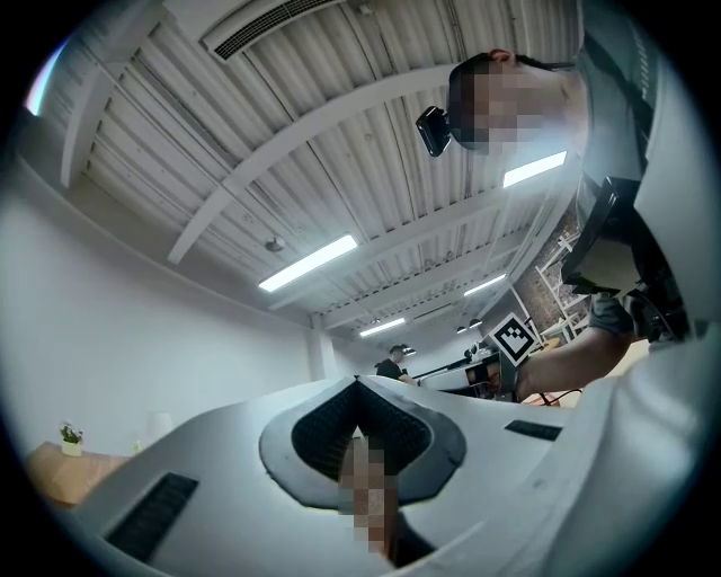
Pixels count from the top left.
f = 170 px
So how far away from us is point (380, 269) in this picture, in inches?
About 106.7 in from the camera.
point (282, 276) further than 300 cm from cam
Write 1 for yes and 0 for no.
0
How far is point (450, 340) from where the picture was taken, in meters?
Approximately 4.167 m.
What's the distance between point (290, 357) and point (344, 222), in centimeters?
Somewhere around 224.5 cm.
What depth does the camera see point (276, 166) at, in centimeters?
Maybe 116.1 cm.
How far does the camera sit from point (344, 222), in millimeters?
Close to 1824 mm.
